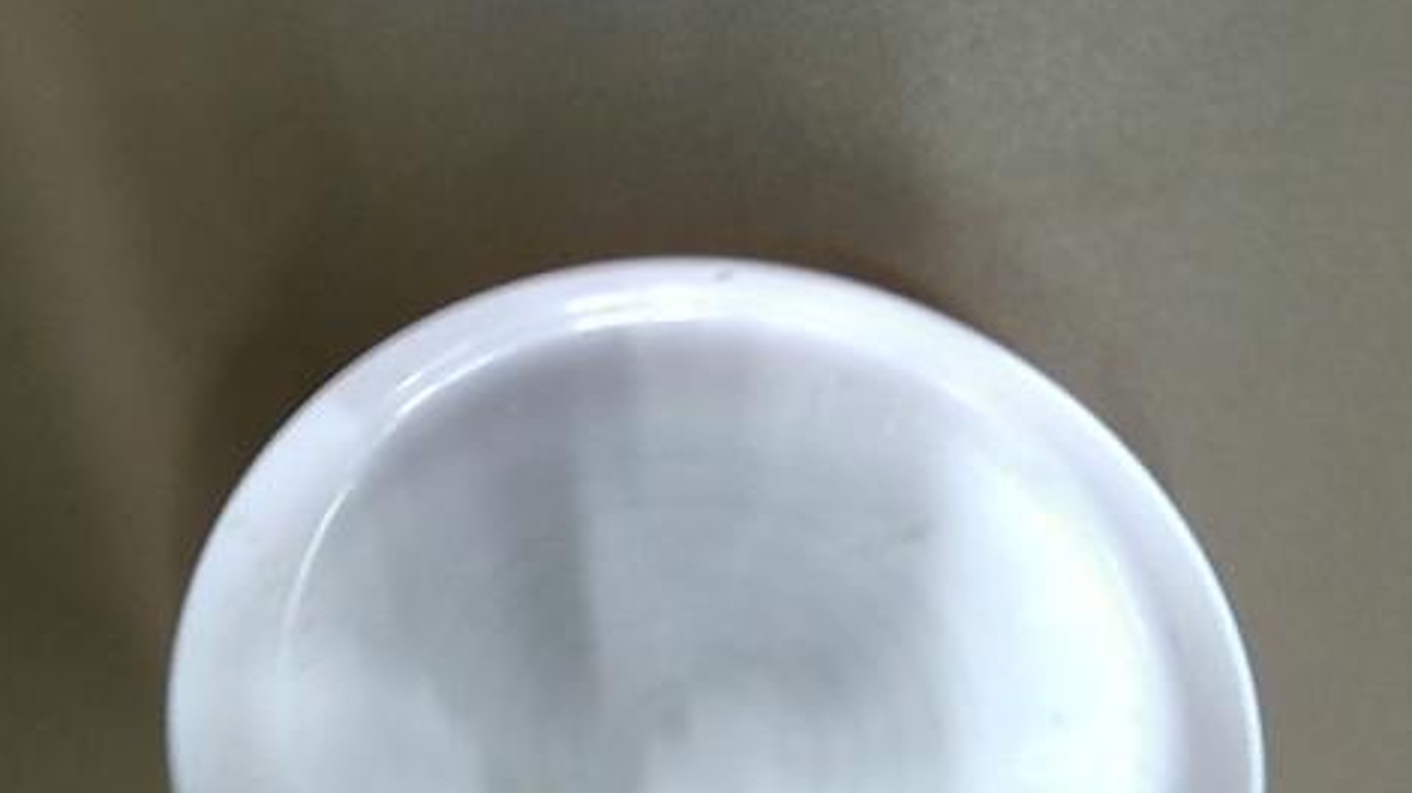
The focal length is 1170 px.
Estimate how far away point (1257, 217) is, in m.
0.177
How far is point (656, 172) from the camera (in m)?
0.186
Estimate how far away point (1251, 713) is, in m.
0.182
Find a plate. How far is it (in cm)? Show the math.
Pixel: (743, 545)
Endpoints: (188, 595), (1255, 702)
Apparent size = √((1255 - 188)² + (702 - 595)²) = 1072 px
Physical size ≈ 17.7 cm
Depth = focal length · physical size / apparent size = 1170 · 17.7 / 1072 = 19.3 cm
